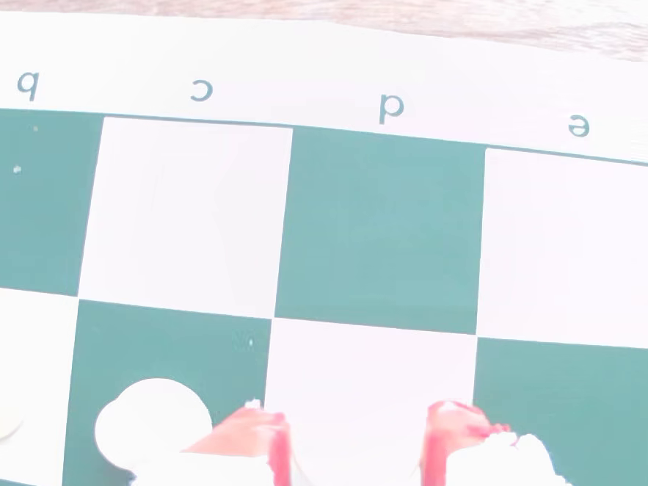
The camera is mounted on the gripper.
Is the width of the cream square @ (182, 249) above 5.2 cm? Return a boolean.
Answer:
false
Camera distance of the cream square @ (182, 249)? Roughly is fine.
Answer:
17 cm
